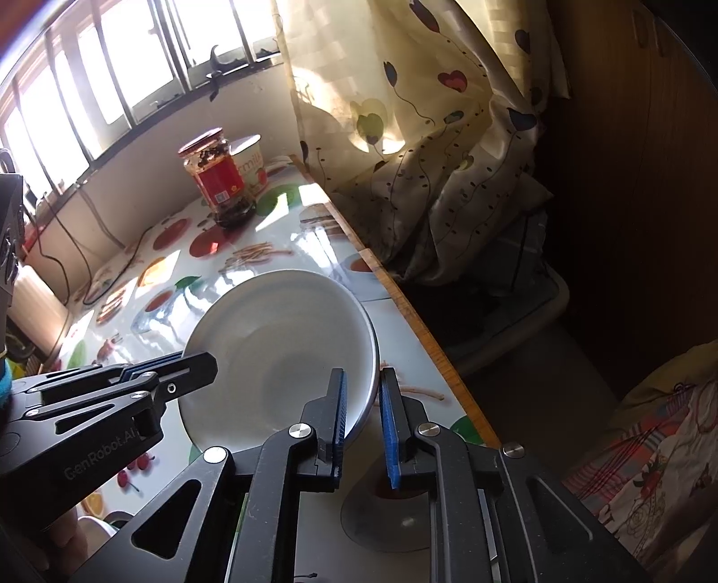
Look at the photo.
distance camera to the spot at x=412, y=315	0.197 metres
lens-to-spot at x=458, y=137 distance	0.364 metres
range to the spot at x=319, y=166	0.449 metres
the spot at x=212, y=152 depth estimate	0.262 metres
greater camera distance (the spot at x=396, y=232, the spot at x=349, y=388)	the spot at x=396, y=232
